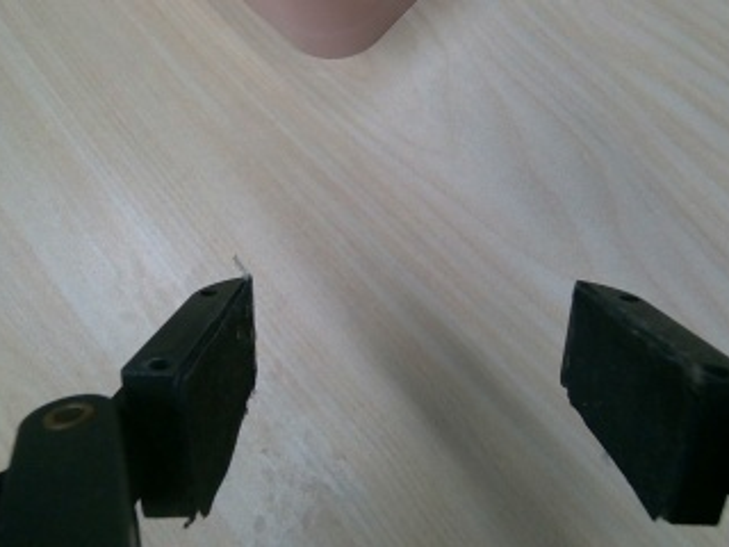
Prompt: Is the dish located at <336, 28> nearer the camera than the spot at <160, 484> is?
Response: No

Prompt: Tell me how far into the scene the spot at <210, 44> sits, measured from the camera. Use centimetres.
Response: Around 17.3 cm.

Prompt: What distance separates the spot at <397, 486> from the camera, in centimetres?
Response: Its depth is about 14.8 cm.

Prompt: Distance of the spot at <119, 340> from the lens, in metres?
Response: Estimated at 0.163 m.

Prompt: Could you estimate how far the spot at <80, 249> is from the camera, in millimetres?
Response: That's 169 mm.

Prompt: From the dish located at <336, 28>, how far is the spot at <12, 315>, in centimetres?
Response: Approximately 14.5 cm.

